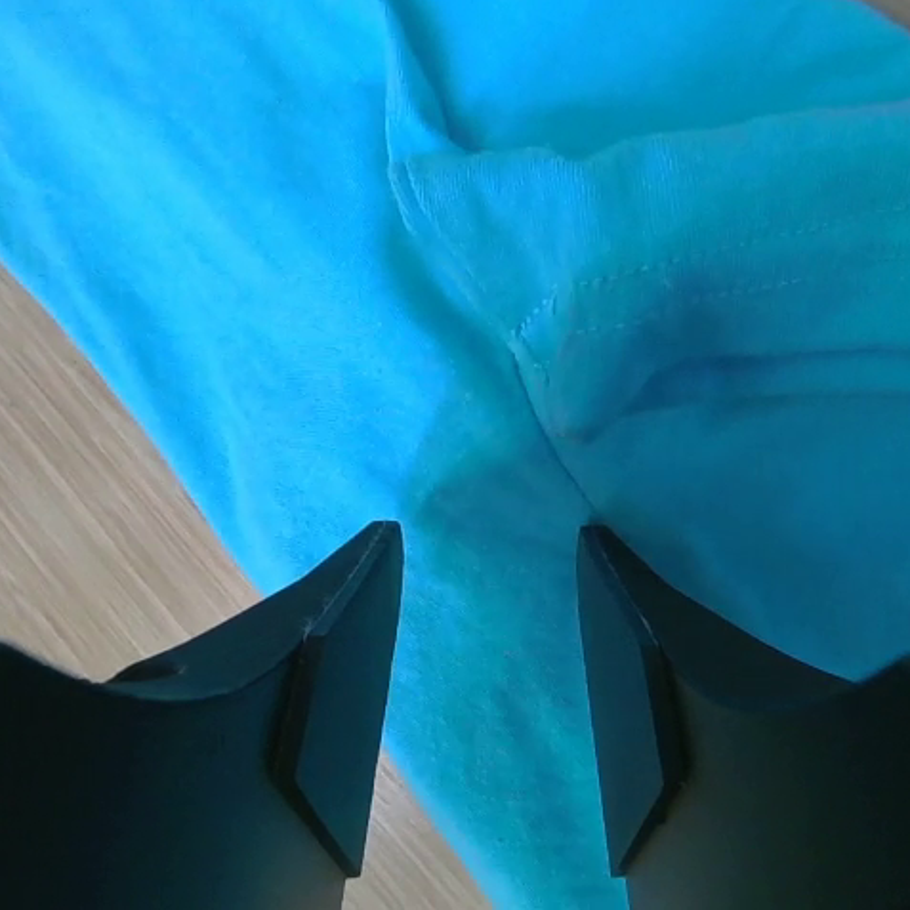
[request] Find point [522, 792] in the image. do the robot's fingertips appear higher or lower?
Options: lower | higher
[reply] higher
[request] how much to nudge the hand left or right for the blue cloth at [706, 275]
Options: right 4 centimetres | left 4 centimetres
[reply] right 4 centimetres
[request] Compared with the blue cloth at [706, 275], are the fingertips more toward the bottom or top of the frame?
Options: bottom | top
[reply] bottom
